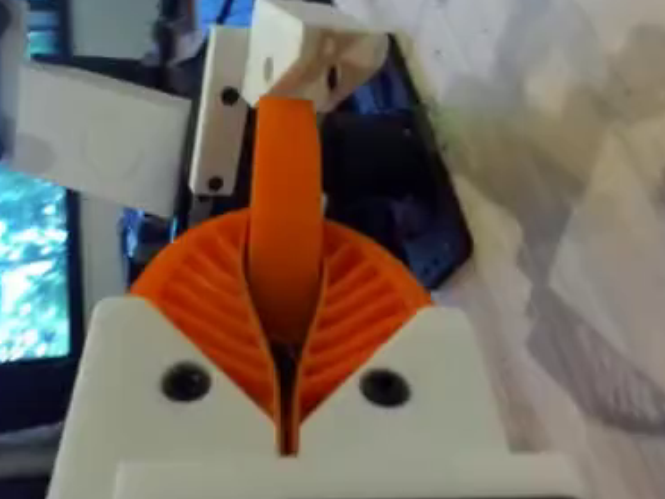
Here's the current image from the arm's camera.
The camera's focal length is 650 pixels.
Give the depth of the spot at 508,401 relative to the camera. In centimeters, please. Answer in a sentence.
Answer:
The camera sees the spot at 508,401 at a depth of 41 cm.
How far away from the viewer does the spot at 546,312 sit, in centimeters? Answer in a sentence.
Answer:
Relative to the camera, the spot at 546,312 sits at a depth of 38 cm.
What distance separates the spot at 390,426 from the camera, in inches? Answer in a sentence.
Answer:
The camera is separated from the spot at 390,426 by 5 in.
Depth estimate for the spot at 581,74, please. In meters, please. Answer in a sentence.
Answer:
Along the camera's viewing axis, the spot at 581,74 is 0.34 m out.
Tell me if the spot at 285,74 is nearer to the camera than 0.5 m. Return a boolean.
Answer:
True
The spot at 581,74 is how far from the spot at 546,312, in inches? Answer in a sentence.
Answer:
A straight line from the spot at 546,312 to the spot at 581,74 would be 5 in long.
